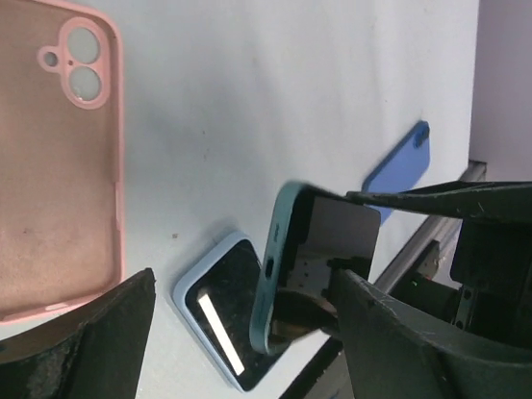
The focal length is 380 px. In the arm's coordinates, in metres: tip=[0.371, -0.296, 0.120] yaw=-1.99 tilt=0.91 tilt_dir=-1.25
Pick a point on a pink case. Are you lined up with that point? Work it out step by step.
Pink case: at (33, 163)
Where the gripper would land if lowered straight down: (243, 278)
Error right in the picture ≈ -0.043 m
Error up in the picture ≈ 0.040 m
Picture right, in the arm's axes = (cos(yaw), sin(yaw)) = (cos(-1.99), sin(-1.99)) = (-0.407, -0.913)
Picture up, in the arm's axes = (-sin(yaw), cos(yaw)) = (0.913, -0.407)
Move = error right × picture right + error up × picture up = -0.043 × (-0.407, -0.913) + 0.040 × (0.913, -0.407) = (0.054, 0.023) m
Target = tip + move = (0.371, -0.296) + (0.054, 0.023) = (0.425, -0.273) m
Length of the move = √(0.054² + 0.023²) = 0.059 m
Lined up (within 0.02 m)? 0.059 ≥ 0.02, so no
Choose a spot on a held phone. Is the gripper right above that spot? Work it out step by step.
Held phone: at (307, 269)
Where the gripper would land if lowered straight down: (243, 278)
Error right in the picture ≈ 0.024 m
Error up in the picture ≈ 0.001 m
Picture right, in the arm's axes = (cos(yaw), sin(yaw)) = (cos(-1.99), sin(-1.99)) = (-0.407, -0.913)
Picture up, in the arm's axes = (-sin(yaw), cos(yaw)) = (0.913, -0.407)
Move = error right × picture right + error up × picture up = 0.024 × (-0.407, -0.913) + 0.001 × (0.913, -0.407) = (-0.009, -0.022) m
Target = tip + move = (0.371, -0.296) + (-0.009, -0.022) = (0.362, -0.318) m
Length of the move = √((-0.009)² + (-0.022)²) = 0.024 m
Lined up (within 0.02 m)? 0.024 ≥ 0.02, so no
